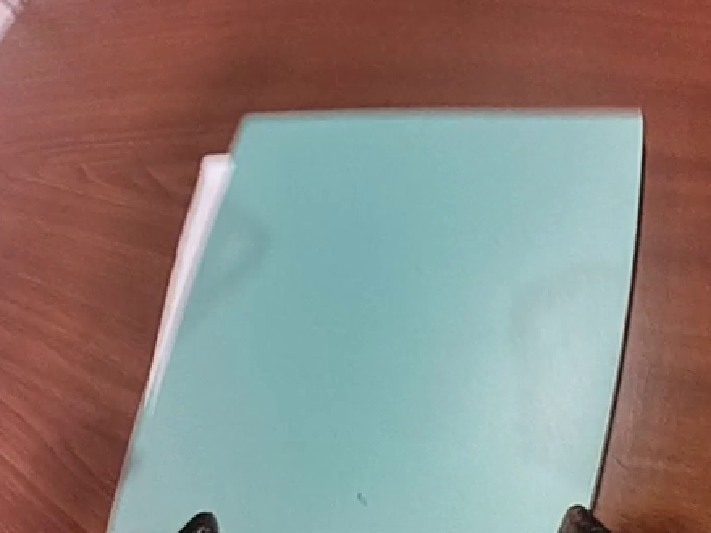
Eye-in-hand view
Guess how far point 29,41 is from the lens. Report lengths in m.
0.556

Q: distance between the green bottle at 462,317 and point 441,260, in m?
Not in the image.

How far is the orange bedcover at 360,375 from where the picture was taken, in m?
Can't see any orange bedcover.

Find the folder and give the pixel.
412,341

